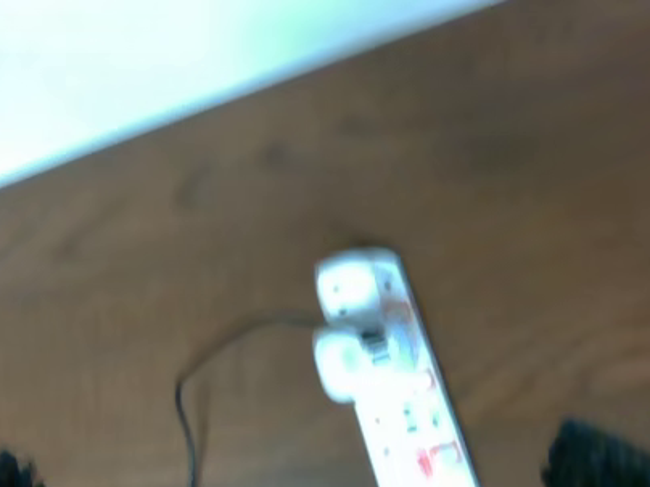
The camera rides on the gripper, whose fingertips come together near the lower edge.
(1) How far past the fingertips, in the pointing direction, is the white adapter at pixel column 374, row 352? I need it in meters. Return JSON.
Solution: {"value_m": 0.239}
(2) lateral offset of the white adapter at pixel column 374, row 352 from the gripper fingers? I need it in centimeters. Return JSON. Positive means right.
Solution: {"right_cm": 7.2}
